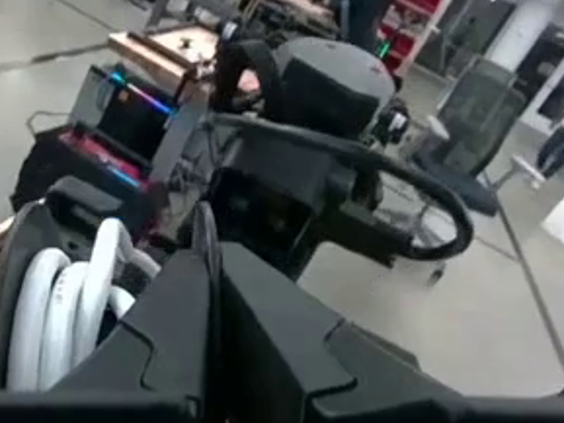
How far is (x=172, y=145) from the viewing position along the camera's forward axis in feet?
8.136

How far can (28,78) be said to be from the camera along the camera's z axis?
10.753 ft

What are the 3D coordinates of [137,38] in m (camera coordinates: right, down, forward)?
(-0.568, -0.688, 2.413)

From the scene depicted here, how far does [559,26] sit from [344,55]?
18.314 feet

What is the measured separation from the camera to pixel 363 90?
1.139 ft

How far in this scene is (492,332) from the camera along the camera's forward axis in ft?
12.241

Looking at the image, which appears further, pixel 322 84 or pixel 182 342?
pixel 322 84

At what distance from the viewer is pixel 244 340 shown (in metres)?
0.087

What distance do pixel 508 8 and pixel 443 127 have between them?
187.9 cm

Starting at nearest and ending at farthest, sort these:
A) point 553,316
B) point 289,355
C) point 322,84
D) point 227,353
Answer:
point 289,355 → point 227,353 → point 322,84 → point 553,316

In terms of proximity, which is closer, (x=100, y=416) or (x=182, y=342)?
(x=100, y=416)

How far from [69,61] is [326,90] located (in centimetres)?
389.4

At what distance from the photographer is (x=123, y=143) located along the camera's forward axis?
2.624 m

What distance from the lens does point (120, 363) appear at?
2.57 inches

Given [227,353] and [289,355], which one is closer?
[289,355]

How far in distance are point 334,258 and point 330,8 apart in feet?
4.584

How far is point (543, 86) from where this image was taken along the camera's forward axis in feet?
17.954

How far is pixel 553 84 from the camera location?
216.56 inches

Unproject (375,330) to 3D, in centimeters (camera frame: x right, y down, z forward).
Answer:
(40.6, 53.8, 306.6)

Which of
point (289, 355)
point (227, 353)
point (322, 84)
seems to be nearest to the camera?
point (289, 355)

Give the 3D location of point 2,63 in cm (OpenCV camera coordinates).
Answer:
(-155.8, -83.1, 329.0)

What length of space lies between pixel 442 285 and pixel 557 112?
245.8cm

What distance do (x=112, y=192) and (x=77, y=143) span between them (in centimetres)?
23.2
